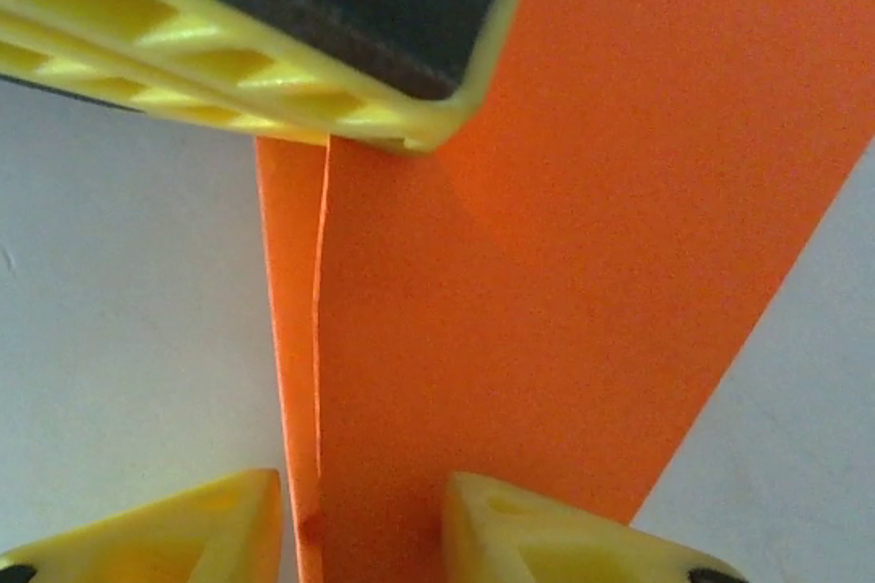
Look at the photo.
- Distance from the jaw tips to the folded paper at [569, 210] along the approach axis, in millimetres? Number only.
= 35
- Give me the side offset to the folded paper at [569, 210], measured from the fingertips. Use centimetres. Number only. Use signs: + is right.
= 3.5
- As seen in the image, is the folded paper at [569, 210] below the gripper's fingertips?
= no
